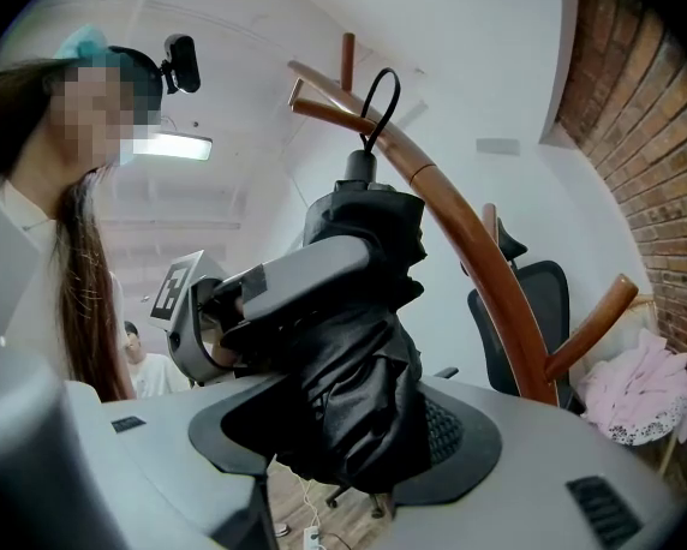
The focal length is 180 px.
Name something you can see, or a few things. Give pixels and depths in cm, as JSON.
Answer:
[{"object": "rack", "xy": [469, 238], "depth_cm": 12.3}]

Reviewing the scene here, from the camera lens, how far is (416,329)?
1.044 metres

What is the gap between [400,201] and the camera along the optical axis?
105 millimetres

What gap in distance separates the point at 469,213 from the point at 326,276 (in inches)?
4.92

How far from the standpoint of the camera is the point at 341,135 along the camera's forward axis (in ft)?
4.313

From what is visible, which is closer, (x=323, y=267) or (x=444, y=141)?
(x=323, y=267)

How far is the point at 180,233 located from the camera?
2276mm

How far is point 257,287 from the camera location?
9.6 cm

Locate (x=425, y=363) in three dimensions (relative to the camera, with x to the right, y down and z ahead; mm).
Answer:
(516, 554, 1005)

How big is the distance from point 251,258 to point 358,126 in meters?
2.725

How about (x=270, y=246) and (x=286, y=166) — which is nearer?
(x=286, y=166)

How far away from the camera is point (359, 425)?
6.5 cm

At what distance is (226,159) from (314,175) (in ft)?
4.050

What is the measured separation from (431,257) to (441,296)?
225mm

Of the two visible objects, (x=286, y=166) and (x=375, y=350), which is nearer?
(x=375, y=350)

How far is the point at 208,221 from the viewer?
2.402 m

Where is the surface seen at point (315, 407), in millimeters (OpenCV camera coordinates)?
(-14, 66, 77)

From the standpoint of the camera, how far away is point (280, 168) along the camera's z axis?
6.170ft
